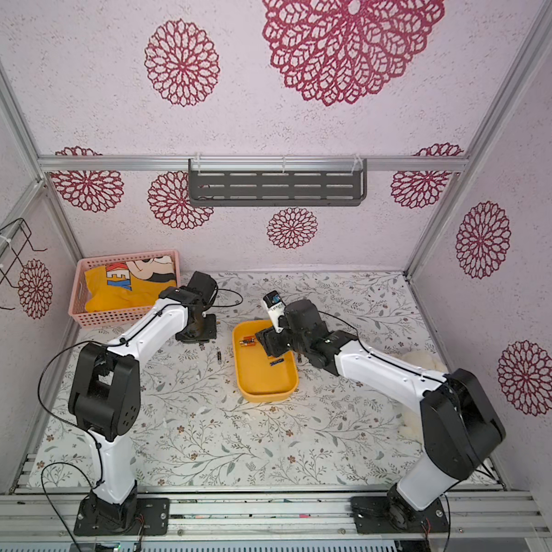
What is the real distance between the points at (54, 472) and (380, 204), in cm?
117.8
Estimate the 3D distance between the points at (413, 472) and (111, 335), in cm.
87.2
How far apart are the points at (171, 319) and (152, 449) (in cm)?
41.1
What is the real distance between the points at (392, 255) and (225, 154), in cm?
70.4
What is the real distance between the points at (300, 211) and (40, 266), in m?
0.811
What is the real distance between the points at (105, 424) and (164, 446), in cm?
38.6
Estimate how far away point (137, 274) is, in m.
1.142
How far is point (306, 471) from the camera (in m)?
0.819
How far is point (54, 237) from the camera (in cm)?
108.5
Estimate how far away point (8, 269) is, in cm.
80.2
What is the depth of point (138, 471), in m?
0.818
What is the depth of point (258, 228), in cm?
115.2
